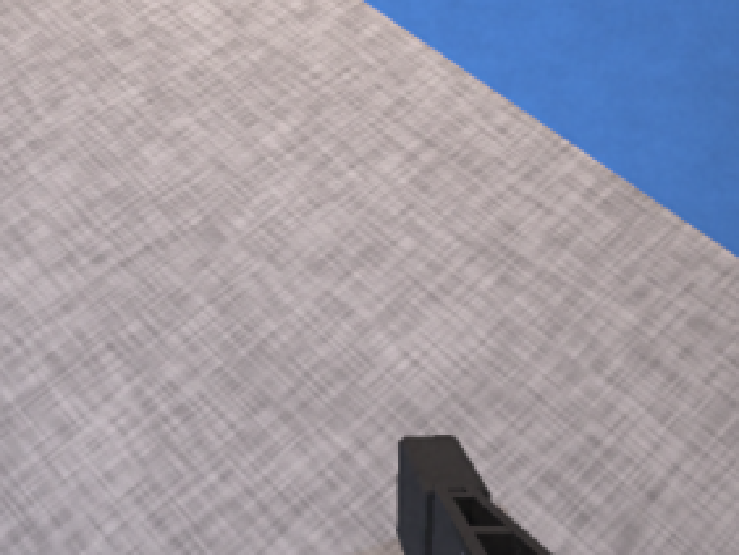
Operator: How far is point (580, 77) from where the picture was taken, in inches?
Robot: 56.6 in.
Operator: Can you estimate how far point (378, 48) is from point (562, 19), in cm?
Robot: 103.0 cm.
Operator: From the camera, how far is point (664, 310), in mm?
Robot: 468 mm.
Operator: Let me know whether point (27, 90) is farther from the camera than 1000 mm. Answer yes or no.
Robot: No.
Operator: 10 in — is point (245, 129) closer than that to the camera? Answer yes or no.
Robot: No.
